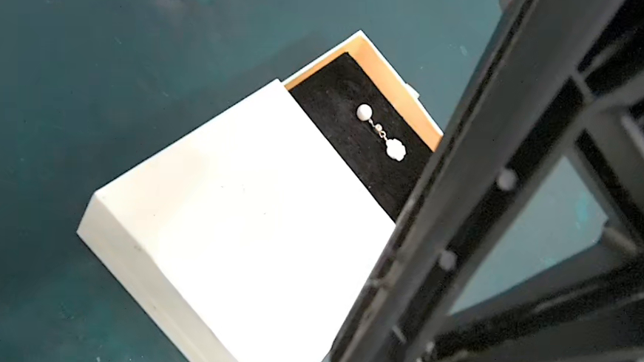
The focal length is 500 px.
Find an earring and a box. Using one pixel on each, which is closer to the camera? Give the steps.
Earring: pixel (364, 109), depth: about 26.0 cm
Box: pixel (241, 232), depth: about 17.7 cm
Compare the depths: 17.7 < 26.0
Answer: box
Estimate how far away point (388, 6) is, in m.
0.348
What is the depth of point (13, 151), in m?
0.176
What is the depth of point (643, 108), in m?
0.069
